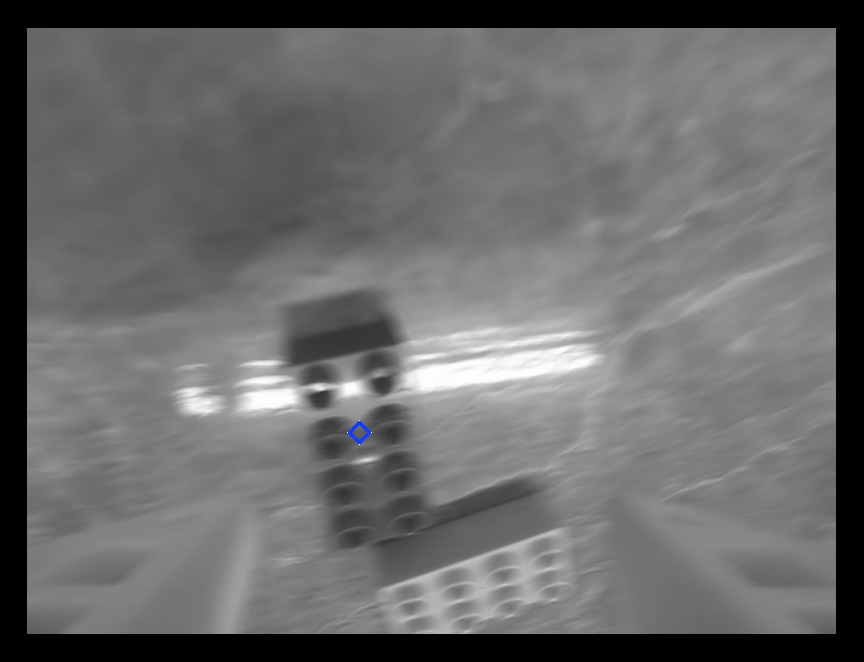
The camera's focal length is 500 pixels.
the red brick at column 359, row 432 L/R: Left.
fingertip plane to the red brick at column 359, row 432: 4 centimeters.
